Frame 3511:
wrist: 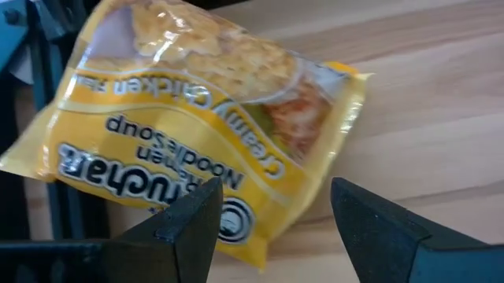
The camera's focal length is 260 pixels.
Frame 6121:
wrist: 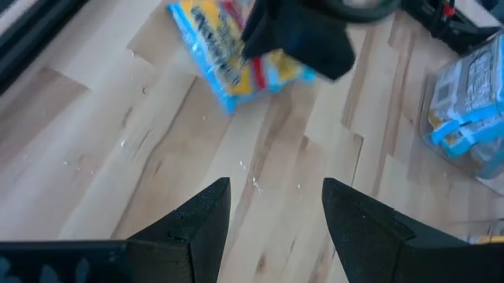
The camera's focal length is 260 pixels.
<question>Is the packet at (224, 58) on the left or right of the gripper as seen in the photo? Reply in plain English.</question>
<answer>Left for the packet at (224, 58).</answer>
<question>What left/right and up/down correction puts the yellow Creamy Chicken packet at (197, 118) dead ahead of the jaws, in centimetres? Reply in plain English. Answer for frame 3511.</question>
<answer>Approximately 3.5 cm left and 2.7 cm up.</answer>
